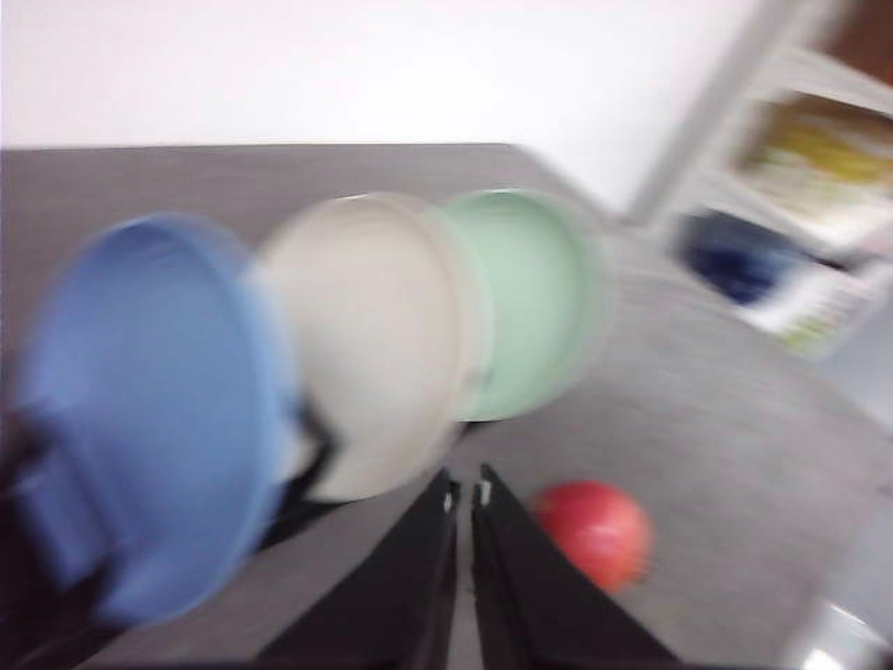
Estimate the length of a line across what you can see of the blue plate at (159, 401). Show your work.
Real span: about 20.9 cm
Opposite edges: (151, 215), (164, 619)
Span in the image = sqrt((164 - 151)^2 + (619 - 215)^2) = 404 px
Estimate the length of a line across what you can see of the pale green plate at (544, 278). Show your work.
Real span: about 18.8 cm
Opposite edges: (519, 189), (545, 403)
Span in the image = sqrt((545 - 519)^2 + (403 - 189)^2) = 216 px
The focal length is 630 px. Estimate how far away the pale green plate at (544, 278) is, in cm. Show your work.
Distance = focal length * real span / span in the image = 630 * 18.8 / 216 = 54.8 cm
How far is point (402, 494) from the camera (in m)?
0.485
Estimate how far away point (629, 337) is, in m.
0.788
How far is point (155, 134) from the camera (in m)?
0.703
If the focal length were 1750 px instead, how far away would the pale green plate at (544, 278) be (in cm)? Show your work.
Distance = focal length * real span / span in the image = 1750 * 18.8 / 216 = 152.3 cm
